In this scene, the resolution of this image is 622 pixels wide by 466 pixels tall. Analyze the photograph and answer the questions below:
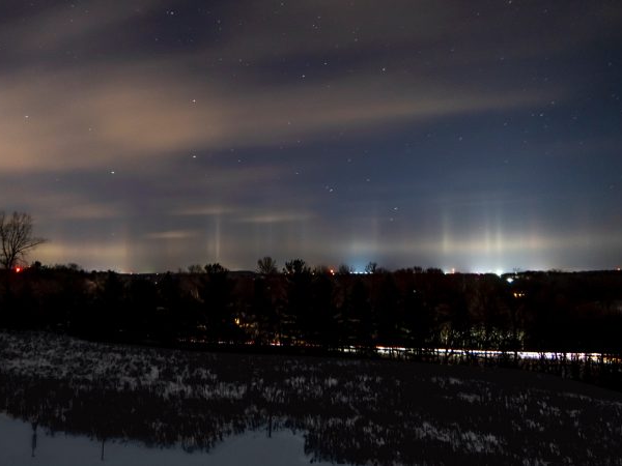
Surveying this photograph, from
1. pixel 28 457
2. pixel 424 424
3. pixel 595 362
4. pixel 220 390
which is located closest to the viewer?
pixel 28 457

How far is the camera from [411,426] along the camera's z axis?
19418mm

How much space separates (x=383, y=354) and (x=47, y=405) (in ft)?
128

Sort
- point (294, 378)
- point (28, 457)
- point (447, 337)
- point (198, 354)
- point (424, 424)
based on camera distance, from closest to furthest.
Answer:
point (28, 457), point (424, 424), point (294, 378), point (198, 354), point (447, 337)

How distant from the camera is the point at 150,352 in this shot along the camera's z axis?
1531 inches

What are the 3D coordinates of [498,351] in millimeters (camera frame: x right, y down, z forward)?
(23849, 15271, 69563)

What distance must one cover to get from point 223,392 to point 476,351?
49233 millimetres

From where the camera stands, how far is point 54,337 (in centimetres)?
4340

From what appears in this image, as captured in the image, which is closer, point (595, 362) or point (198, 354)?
point (198, 354)

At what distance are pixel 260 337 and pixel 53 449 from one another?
44.1 metres

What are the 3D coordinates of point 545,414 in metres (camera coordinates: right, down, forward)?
(10.67, 8.33, 24.95)

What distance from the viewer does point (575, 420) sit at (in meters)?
24.3

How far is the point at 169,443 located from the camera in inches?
556

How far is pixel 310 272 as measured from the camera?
5399cm

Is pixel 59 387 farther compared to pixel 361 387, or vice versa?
pixel 361 387

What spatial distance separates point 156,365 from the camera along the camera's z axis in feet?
103

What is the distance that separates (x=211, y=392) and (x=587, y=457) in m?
14.3

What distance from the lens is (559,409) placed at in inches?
1055

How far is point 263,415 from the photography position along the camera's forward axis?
18.6m

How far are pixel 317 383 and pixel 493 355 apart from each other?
107 feet

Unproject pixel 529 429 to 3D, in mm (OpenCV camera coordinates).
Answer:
(8379, 7602, 21035)

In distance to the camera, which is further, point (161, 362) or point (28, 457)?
point (161, 362)

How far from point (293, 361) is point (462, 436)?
21765 mm
